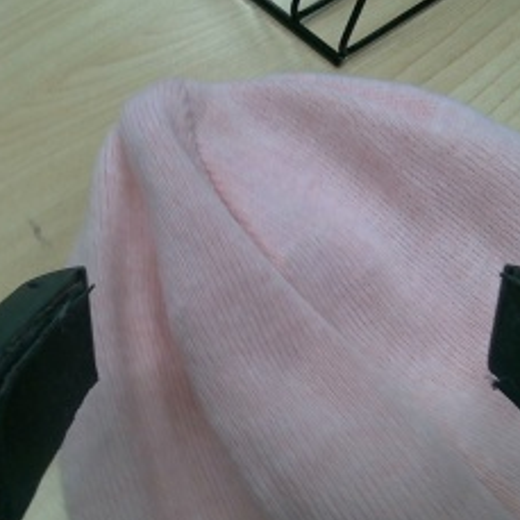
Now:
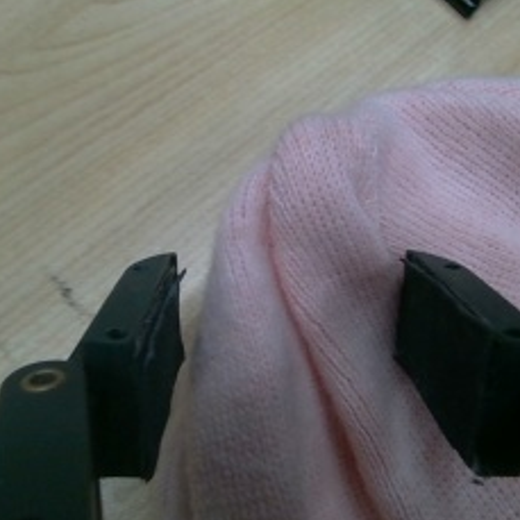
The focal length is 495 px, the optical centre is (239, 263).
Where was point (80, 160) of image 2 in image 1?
[62, 153]
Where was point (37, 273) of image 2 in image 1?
[21, 219]
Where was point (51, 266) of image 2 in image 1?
[31, 215]
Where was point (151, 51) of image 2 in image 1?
[120, 91]
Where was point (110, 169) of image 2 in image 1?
[80, 158]
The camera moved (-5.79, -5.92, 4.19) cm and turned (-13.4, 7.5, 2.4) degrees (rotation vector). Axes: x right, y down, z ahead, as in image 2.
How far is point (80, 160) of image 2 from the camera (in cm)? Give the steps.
In image 1: (62, 153)
Lens distortion: small
With the camera's turn undone = (62, 153) rotated by (13.4, -7.5, -2.4) degrees = (-43, 21)
Parallax in y = 21 − 160 = -139 px
Pixels from centre = 21 − 263 = -242 px
Depth = (focal length × move down − pixels from centre × move ahead) / parallax = (495 × (-5.92) − (-242) × 4.19) / (-139) = (-2930.4 − (-1013.98)) / (-139) = -1916.42 / (-139) = 13.8 cm
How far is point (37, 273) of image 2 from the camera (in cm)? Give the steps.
In image 1: (21, 219)
Lens distortion: small
With the camera's turn undone = (21, 219) rotated by (13.4, -7.5, -2.4) degrees = (-80, 102)
Parallax in y = 102 − 273 = -171 px
Pixels from centre = 102 − 263 = -161 px
Depth = (focal length × move down − pixels from centre × move ahead) / parallax = (495 × (-5.92) − (-161) × 4.19) / (-171) = (-2930.4 − (-674.59)) / (-171) = -2255.81 / (-171) = 13.2 cm
